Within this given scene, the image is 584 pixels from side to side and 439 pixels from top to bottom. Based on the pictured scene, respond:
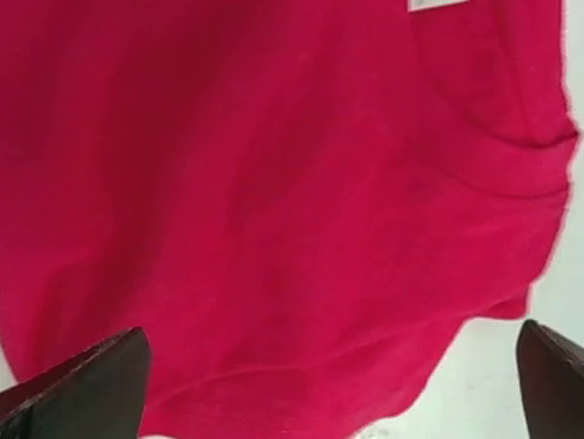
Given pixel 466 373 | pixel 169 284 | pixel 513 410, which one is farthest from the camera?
pixel 513 410

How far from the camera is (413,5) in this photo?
219mm

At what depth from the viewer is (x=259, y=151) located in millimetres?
219

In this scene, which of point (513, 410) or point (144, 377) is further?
point (513, 410)

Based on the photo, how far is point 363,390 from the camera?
258 millimetres

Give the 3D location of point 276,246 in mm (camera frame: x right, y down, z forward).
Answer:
(-5, 10, 228)

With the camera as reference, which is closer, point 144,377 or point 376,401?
point 144,377

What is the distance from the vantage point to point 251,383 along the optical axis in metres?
0.24

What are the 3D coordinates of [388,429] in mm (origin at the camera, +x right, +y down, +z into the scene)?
(47, 103, 307)

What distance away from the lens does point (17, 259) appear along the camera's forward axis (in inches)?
8.34

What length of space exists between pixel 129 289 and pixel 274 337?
0.06 meters

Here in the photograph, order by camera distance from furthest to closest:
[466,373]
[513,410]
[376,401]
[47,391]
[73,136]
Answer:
[513,410], [466,373], [376,401], [73,136], [47,391]

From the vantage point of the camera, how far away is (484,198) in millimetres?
244

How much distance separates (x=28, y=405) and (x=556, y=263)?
0.28 metres

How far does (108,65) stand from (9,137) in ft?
0.12

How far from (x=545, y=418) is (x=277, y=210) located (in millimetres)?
123

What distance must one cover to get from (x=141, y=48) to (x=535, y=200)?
6.19 inches

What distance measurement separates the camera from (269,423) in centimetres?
25.2

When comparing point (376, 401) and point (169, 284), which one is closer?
point (169, 284)

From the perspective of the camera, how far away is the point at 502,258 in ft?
0.84

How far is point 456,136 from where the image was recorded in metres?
0.24

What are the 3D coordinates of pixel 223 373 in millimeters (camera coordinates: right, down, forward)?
(-25, 58, 241)

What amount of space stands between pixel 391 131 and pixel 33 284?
131 millimetres
